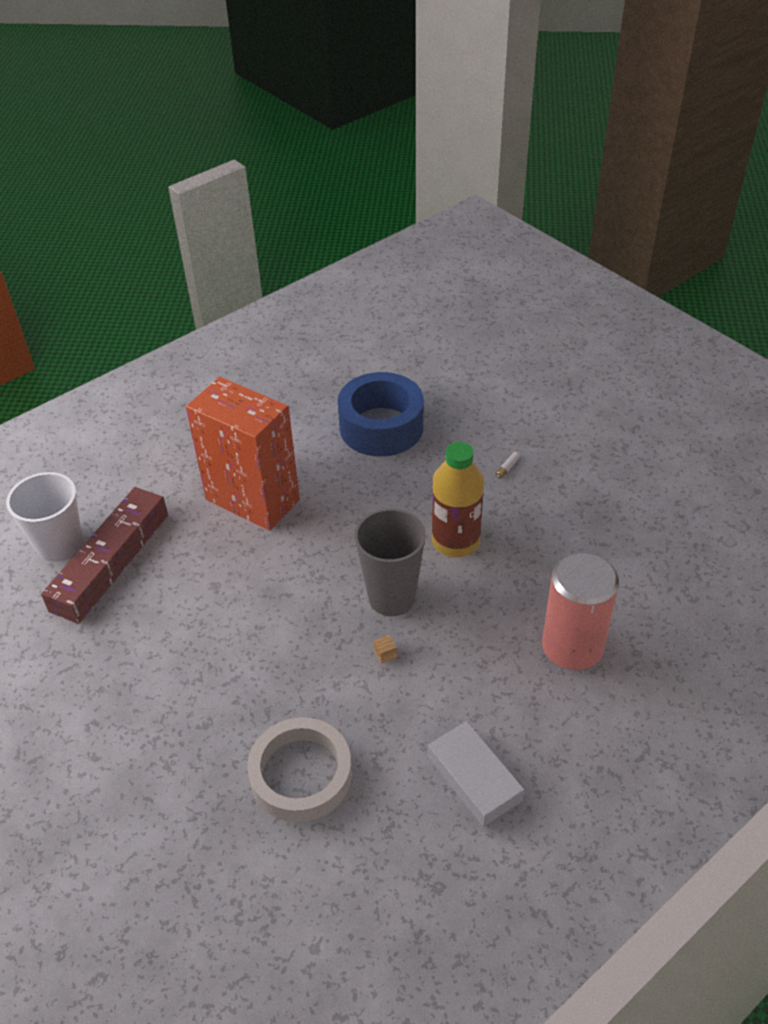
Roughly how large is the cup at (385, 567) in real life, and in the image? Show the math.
True size ≈ 11.8 cm
Endpoints: (379, 612), (393, 509)
Apparent size = sqrt((393 - 379)^2 + (612 - 509)^2) = 104 px
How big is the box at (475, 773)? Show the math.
True size ≈ 9.5 cm
Endpoints: (445, 734), (506, 811)
Apparent size = sqrt((506 - 445)^2 + (811 - 734)^2) = 98 px
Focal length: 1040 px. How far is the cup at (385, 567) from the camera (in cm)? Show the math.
Depth = focal length * true size / apparent size = 1040 * 11.8 / 104 = 118.0 cm
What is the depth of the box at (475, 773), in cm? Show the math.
Depth = focal length * true size / apparent size = 1040 * 9.5 / 98 = 100.8 cm
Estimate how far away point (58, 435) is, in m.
1.369
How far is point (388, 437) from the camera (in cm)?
130.4
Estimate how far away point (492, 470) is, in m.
1.306
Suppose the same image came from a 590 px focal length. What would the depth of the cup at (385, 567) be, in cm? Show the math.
Depth = focal length * true size / apparent size = 590 * 11.8 / 104 = 66.9 cm
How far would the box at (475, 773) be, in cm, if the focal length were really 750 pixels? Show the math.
Depth = focal length * true size / apparent size = 750 * 9.5 / 98 = 72.7 cm
